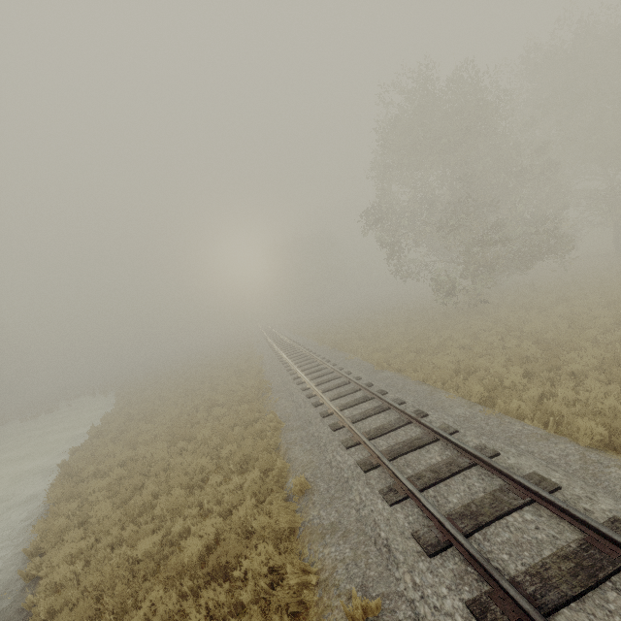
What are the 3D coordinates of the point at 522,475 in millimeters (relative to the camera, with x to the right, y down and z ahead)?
(3771, 2943, 5523)

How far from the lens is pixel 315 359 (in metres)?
19.5

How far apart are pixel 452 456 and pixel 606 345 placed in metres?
7.40

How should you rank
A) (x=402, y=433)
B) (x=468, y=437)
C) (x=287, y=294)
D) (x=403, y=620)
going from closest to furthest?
(x=403, y=620) → (x=468, y=437) → (x=402, y=433) → (x=287, y=294)

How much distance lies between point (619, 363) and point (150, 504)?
14.4 m

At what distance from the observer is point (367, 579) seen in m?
4.62

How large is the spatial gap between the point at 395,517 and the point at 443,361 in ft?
28.2

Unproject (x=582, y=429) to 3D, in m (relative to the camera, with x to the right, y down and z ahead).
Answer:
(5.48, 2.39, 6.25)

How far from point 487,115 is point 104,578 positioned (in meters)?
26.5

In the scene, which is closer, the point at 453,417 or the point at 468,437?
the point at 468,437

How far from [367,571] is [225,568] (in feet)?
10.4

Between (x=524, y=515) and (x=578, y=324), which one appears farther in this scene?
(x=578, y=324)

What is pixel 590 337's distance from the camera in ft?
38.1

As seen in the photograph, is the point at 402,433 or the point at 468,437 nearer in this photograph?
the point at 468,437

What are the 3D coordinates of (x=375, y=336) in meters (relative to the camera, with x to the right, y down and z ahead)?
(4.79, 1.91, 23.05)

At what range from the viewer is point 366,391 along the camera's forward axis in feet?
37.9

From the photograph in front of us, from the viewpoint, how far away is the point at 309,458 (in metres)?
8.51

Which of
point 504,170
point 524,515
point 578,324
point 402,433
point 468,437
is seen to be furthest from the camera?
point 504,170

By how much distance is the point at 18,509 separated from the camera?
12.4 m

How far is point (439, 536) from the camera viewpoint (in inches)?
187

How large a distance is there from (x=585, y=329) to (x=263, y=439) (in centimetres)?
1349

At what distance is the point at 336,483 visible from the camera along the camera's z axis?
7.08m

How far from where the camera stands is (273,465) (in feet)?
28.9
